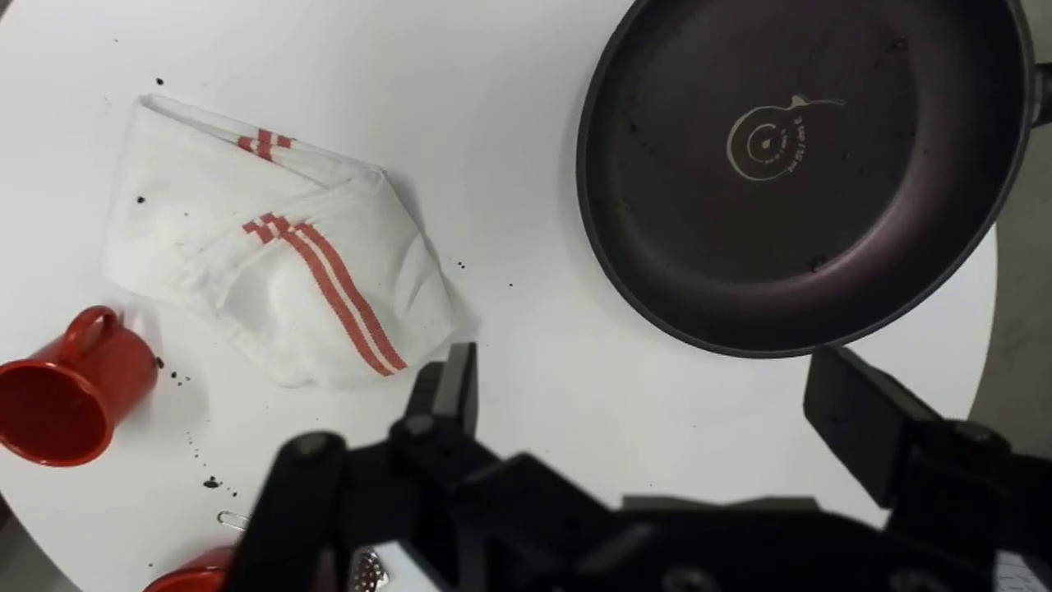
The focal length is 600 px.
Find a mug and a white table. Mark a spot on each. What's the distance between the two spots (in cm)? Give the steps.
Mug: pixel (99, 377), depth ≈ 44.2 cm
White table: pixel (509, 99), depth ≈ 44.3 cm
Gap in the image plane ≈ 36.3 cm
Depth gap = 44.3 − 44.2 = 0.1 cm
Straight-line distance = √(gap in the image plane² + depth gap²) = √(36.3² + 0.1²) = 36.3 cm
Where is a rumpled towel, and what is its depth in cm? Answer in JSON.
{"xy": [316, 254], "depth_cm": 43.8}
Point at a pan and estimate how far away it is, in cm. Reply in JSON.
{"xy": [830, 205], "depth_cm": 48.3}
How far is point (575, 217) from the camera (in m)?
0.480
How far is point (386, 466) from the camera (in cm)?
11.1
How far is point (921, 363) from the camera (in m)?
0.546
